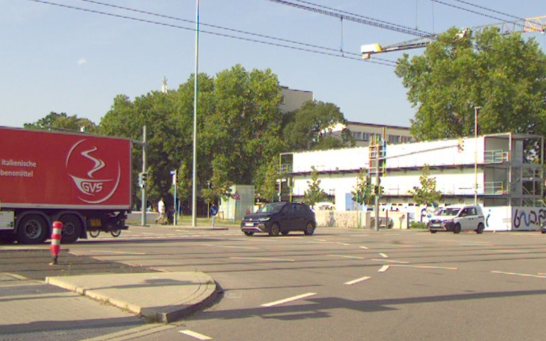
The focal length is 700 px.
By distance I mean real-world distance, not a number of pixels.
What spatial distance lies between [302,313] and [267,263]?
6014mm

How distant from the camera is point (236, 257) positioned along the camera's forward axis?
1495 centimetres

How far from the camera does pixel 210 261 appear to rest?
13999 millimetres

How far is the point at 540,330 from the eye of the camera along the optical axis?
25.3 feet

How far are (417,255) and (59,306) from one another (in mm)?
11179

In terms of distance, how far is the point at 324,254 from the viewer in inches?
658

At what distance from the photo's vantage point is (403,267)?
1378 centimetres

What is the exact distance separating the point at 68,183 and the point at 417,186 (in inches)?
1997

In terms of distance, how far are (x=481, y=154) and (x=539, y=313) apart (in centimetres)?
6282

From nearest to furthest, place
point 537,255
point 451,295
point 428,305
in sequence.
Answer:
1. point 428,305
2. point 451,295
3. point 537,255

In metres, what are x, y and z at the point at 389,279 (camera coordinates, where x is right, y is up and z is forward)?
(1.88, -1.71, 11.61)

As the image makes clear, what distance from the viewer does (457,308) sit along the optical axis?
891 cm

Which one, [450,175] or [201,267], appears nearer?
[201,267]

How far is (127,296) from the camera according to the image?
27.0ft

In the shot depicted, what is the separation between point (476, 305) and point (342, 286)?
2036 mm

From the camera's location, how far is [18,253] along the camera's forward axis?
14420 millimetres

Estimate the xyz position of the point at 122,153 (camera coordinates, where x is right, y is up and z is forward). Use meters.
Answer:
(-5.53, 0.58, 25.04)

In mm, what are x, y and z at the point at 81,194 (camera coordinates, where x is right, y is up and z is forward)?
(-6682, -814, 23595)

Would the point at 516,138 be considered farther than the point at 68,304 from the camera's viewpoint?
Yes

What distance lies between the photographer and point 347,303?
28.8ft

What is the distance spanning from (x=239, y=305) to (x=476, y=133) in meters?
64.2

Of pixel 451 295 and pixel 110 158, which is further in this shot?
pixel 110 158

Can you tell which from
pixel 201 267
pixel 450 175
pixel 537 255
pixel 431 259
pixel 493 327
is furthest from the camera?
pixel 450 175
